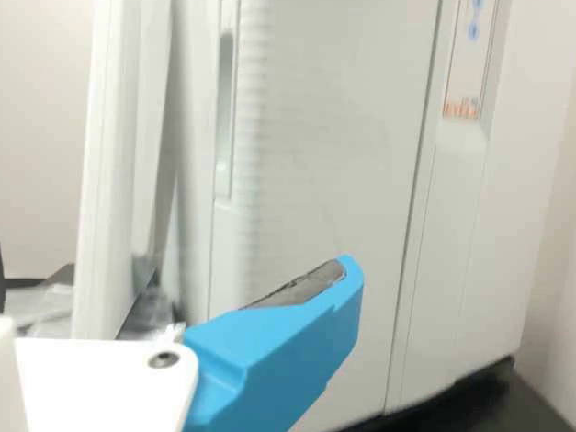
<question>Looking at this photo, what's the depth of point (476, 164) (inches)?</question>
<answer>11.9 in</answer>
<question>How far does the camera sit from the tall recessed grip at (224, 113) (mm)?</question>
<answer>216 mm</answer>
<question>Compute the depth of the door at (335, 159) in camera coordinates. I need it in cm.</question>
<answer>22.7 cm</answer>
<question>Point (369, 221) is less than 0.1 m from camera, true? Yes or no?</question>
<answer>No</answer>
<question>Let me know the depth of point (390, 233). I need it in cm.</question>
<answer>26.3 cm</answer>
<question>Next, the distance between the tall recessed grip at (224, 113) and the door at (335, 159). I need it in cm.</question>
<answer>6.6 cm</answer>
